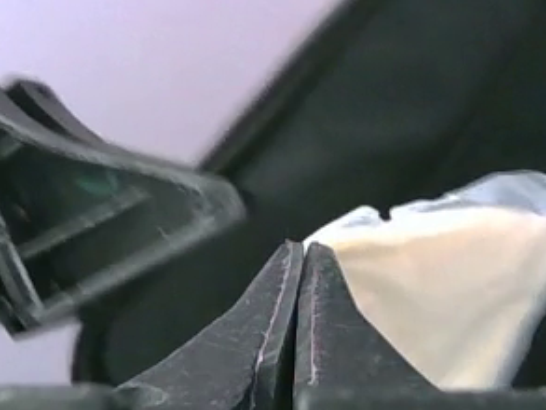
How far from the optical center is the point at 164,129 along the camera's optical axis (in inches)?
26.80

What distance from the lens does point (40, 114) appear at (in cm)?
30.6

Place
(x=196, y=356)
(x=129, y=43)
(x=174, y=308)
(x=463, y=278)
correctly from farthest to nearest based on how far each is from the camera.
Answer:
(x=129, y=43), (x=174, y=308), (x=463, y=278), (x=196, y=356)

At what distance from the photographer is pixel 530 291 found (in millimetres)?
168

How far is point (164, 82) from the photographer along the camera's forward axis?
66.4cm

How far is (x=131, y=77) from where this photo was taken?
0.656 metres

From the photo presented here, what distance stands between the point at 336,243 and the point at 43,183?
0.523ft

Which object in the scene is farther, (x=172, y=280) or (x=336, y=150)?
(x=172, y=280)

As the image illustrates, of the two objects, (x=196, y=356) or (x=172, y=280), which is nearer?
(x=196, y=356)

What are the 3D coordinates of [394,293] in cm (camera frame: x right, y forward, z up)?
(2.6, 15.4, -1.9)

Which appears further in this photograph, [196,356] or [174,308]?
[174,308]

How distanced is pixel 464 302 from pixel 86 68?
0.542 m

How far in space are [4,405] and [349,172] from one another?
0.233m

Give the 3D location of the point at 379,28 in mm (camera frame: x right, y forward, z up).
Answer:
(36, 241, 59)

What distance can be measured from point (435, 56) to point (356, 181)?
53 mm

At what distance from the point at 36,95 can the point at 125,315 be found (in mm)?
100

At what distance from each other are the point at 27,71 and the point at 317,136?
443mm

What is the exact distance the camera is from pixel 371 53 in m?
0.245

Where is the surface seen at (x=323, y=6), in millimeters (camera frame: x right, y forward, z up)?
(47, 669, 184)

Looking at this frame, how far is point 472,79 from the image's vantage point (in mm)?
252

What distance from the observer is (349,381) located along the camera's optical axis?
81mm

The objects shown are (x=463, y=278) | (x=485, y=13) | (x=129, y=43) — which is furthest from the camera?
(x=129, y=43)

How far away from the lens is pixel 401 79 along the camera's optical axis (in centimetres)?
24.9
